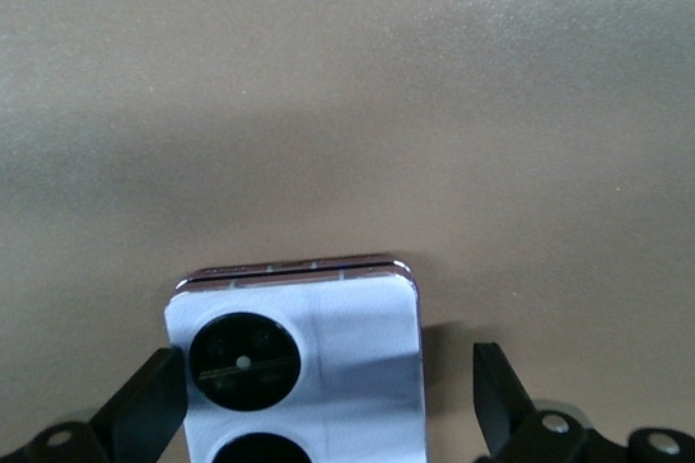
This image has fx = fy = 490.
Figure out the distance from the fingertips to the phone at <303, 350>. Around 0.03 m.
